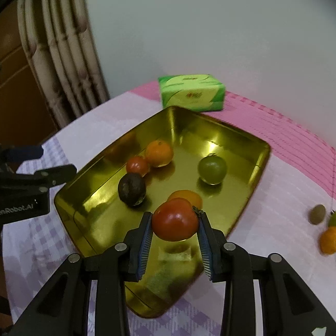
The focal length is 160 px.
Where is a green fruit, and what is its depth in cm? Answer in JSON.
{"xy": [212, 168], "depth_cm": 18.5}
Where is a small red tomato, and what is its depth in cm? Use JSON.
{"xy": [137, 165], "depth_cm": 20.2}
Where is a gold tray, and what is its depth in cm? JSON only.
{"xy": [230, 129], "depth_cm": 20.9}
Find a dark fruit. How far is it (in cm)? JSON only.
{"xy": [132, 189], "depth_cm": 17.7}
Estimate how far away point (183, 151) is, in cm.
24.3
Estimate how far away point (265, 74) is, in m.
0.265
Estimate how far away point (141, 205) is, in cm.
19.4
